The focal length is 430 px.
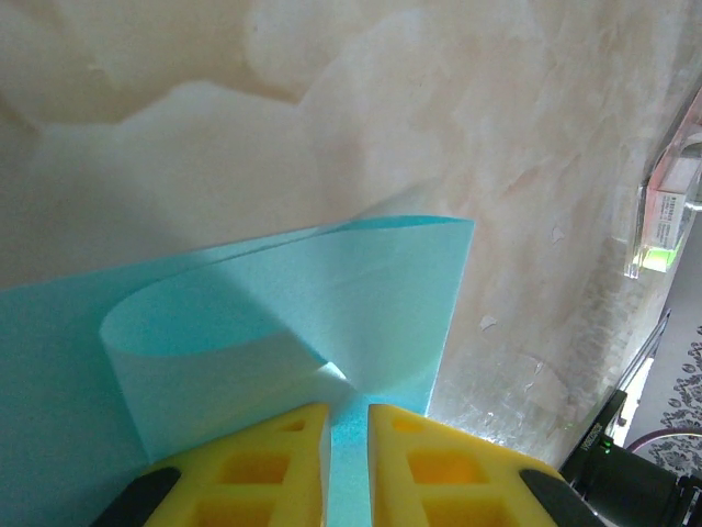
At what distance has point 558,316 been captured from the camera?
0.668 ft

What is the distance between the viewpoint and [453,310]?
122 millimetres

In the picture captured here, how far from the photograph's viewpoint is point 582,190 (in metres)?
0.173

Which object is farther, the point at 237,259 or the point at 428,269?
the point at 428,269

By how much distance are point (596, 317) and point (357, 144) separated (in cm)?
24.7

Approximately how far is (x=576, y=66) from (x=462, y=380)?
4.16 inches

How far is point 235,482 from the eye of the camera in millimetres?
71

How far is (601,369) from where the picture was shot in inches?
13.26

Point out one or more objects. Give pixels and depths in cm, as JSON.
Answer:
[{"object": "paper", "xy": [362, 286], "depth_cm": 9.0}, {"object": "packet", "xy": [669, 214], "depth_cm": 26.6}]

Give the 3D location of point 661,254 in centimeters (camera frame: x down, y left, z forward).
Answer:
(-1.0, -23.5, 31.6)

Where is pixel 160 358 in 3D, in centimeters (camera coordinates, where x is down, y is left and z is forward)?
(1.3, 2.7, 6.2)

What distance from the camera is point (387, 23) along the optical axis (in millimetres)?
73

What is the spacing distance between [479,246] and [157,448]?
0.094 m

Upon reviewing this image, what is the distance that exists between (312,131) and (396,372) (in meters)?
0.065

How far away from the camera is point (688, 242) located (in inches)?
21.38

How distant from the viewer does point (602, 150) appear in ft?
0.580

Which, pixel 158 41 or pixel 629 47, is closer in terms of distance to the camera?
pixel 158 41

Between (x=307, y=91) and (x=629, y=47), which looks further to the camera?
(x=629, y=47)
